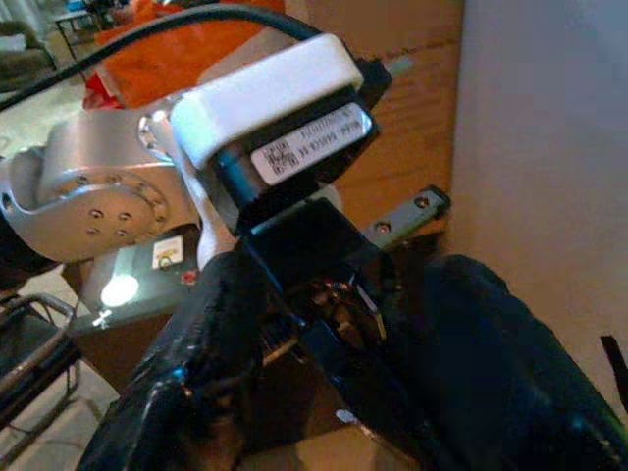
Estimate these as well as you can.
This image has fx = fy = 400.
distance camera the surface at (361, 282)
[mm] Approximately 104 millimeters.
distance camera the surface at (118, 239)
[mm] Approximately 188 millimeters.
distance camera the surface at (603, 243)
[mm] Approximately 318 millimeters.
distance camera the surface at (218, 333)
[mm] Approximately 66 millimeters.
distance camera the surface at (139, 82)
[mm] Approximately 615 millimeters.
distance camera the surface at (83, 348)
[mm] Approximately 587 millimeters.
